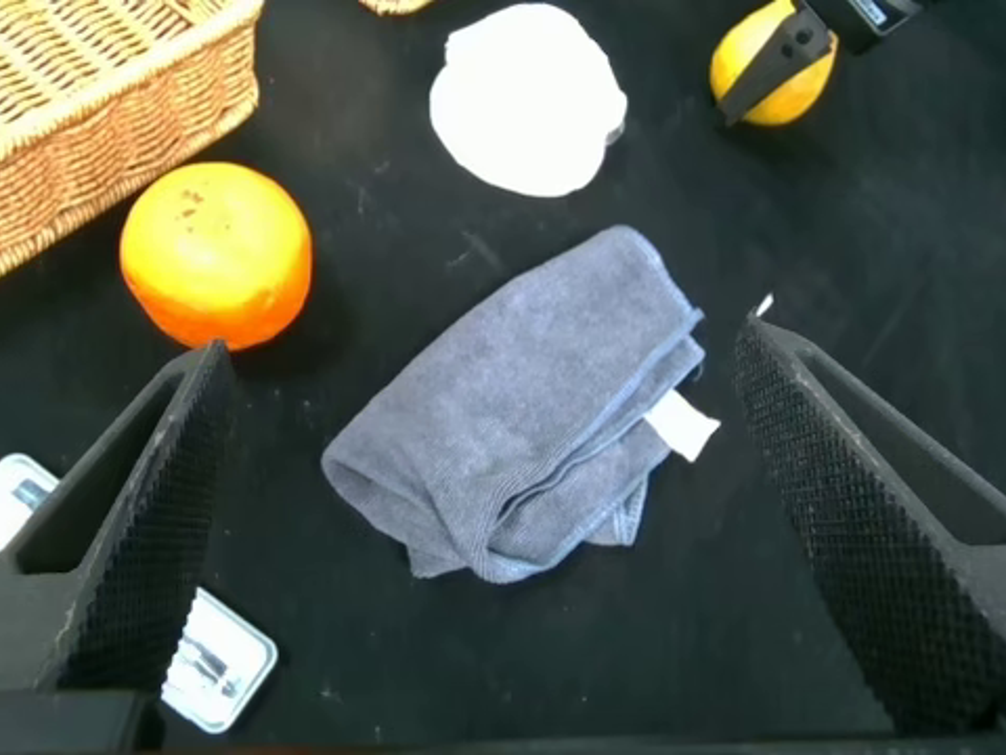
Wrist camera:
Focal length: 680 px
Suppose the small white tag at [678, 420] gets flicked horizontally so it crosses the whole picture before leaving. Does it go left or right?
left
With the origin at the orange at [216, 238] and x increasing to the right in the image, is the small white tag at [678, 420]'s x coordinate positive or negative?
positive
